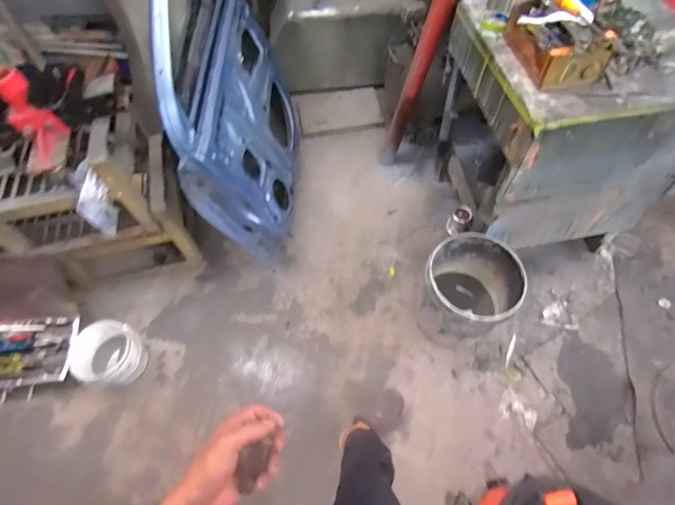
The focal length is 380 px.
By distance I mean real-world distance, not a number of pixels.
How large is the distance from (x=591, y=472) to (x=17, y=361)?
1.922 meters

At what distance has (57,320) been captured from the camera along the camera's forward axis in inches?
54.52

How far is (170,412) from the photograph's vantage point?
135.7cm

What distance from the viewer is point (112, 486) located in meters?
1.258

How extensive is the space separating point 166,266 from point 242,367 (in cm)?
57.0

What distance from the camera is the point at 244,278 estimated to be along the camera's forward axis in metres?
1.609

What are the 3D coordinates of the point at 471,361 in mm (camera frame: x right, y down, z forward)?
(479, 391, 1362)

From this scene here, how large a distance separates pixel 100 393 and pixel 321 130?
1.485m

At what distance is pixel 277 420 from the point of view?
1.623ft

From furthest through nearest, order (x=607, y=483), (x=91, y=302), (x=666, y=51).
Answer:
(x=91, y=302)
(x=607, y=483)
(x=666, y=51)

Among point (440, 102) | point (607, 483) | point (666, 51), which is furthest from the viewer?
point (440, 102)

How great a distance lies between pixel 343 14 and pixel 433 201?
95.5cm

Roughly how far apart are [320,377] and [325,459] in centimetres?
26.7

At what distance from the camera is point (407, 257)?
1585mm

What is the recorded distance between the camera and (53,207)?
4.045 ft

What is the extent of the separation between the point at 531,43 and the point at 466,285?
0.758 metres

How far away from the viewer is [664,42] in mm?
1042

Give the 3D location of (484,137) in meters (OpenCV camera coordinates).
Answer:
(0.699, -0.545, 1.810)

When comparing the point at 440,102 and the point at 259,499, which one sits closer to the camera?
the point at 259,499

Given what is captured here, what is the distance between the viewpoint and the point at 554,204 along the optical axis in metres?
1.222

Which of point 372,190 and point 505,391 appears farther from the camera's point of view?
point 372,190

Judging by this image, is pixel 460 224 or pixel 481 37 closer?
pixel 481 37

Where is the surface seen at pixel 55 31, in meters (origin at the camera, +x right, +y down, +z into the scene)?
(-1.135, -0.890, 1.533)
